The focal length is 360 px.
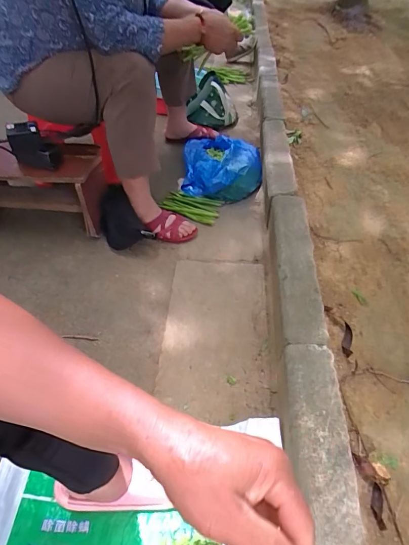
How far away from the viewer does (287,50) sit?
2233 mm

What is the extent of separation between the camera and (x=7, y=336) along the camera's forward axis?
10.63 inches

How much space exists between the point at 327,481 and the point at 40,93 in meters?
1.15

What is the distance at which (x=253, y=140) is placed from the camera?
1649mm

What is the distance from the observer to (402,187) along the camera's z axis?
1280 millimetres

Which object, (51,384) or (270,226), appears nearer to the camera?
(51,384)

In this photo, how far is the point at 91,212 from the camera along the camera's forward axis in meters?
1.08

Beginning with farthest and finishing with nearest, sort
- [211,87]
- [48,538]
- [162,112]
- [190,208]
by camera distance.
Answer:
[162,112] → [211,87] → [190,208] → [48,538]

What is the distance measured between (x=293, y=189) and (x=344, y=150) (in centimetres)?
49.2

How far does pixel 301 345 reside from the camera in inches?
28.16

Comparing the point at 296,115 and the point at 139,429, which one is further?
the point at 296,115

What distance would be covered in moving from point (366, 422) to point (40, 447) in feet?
2.00

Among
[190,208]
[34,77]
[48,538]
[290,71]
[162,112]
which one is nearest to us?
[48,538]

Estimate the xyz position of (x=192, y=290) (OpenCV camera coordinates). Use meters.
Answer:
(-0.034, 0.049, 0.999)

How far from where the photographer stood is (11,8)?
905 millimetres

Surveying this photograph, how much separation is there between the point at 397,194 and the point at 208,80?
89.1 centimetres

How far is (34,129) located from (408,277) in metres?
1.06

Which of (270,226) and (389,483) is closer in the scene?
(389,483)

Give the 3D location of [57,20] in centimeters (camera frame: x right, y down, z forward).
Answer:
(-36.9, -63.3, 91.4)

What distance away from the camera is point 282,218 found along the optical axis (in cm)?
100.8

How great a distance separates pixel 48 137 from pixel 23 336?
100.5 cm

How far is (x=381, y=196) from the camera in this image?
1211 millimetres

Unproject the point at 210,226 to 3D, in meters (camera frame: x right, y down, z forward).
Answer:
(0.020, -0.147, 1.170)
